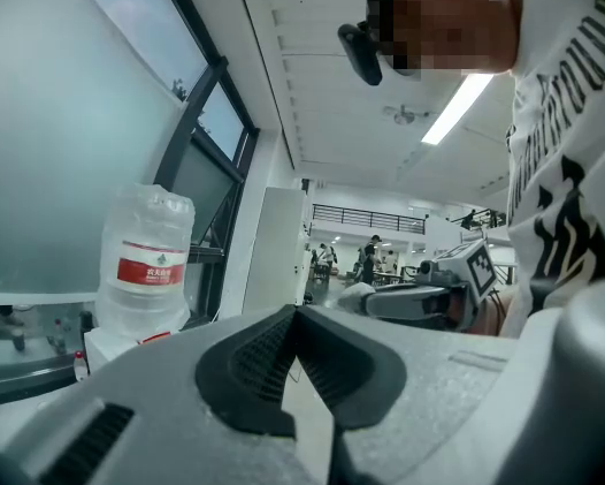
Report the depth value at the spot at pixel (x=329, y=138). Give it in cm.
Around 227.0 centimeters
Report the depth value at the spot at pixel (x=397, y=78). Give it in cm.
Around 109.5 centimeters
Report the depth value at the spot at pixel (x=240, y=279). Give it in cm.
Around 166.2 centimeters
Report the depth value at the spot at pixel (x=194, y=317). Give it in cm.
Around 156.2 centimeters
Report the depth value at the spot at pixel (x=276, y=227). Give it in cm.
Around 168.6 centimeters
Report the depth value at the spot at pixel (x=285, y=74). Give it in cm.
Around 127.8 centimeters
